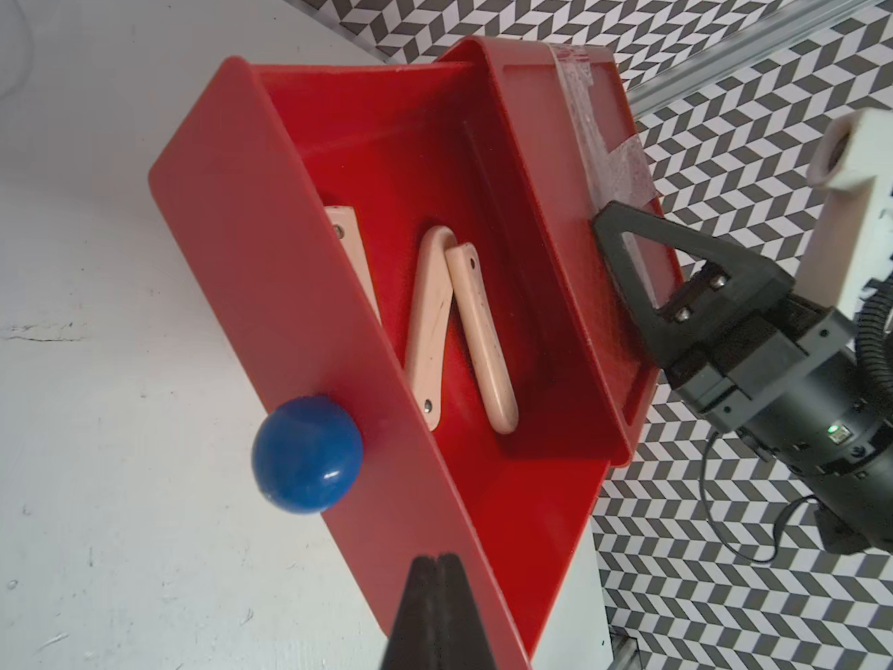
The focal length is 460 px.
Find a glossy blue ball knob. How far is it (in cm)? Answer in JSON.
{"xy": [307, 455], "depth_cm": 11.9}
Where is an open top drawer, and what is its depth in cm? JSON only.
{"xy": [260, 265], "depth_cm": 13.2}
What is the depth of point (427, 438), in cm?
12.0
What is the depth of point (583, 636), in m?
0.570
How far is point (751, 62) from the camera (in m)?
0.592
